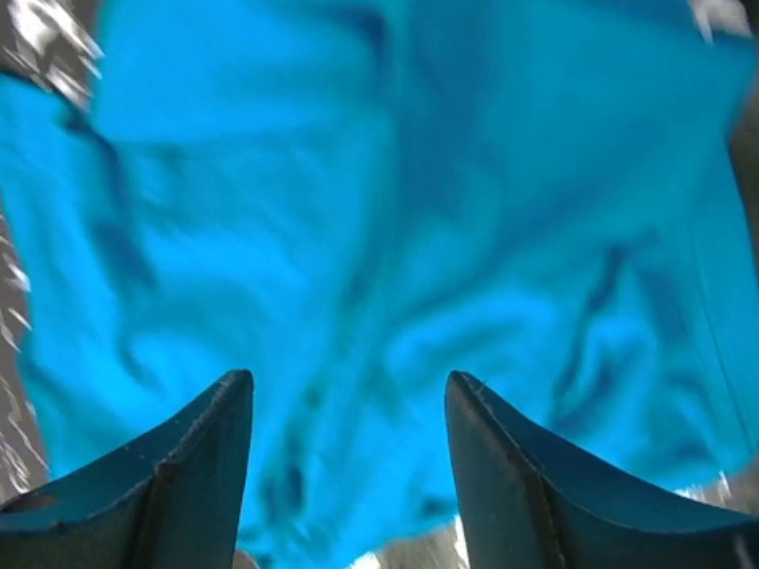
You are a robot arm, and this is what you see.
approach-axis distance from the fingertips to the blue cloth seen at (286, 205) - 0.083 meters
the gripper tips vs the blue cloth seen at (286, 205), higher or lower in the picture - Lower
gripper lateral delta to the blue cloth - Left by 0.021 meters
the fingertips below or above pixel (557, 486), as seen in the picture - Above
